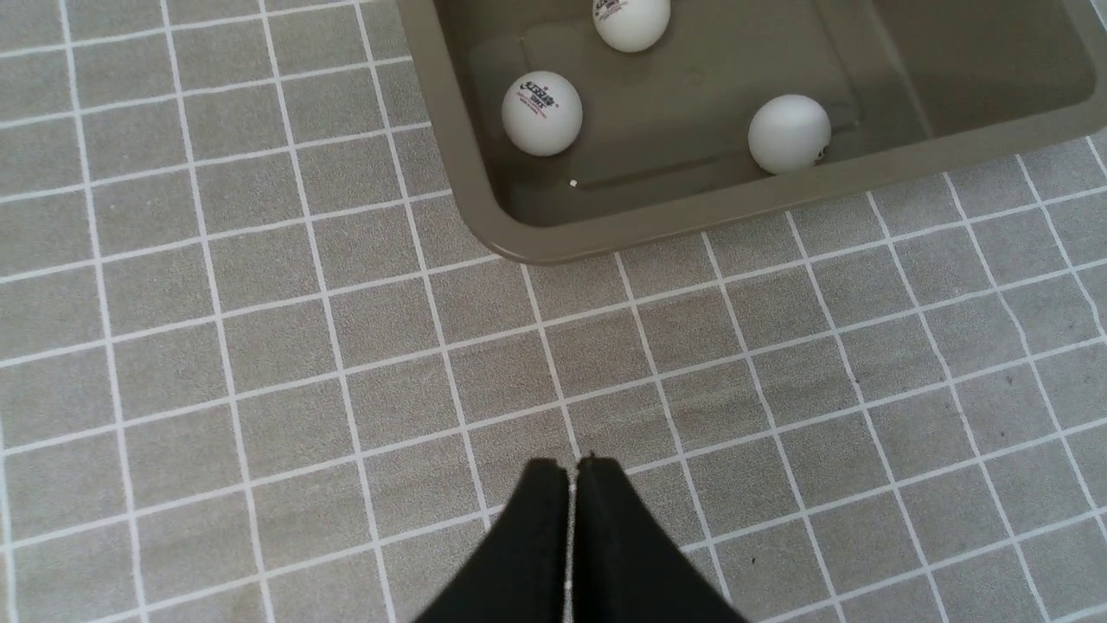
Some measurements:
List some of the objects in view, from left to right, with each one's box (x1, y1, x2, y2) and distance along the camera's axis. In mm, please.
brown plastic tray: [399, 0, 1107, 264], 441 mm
white ping pong ball: [502, 71, 583, 157], 375 mm
white ping pong ball: [748, 94, 831, 175], 386 mm

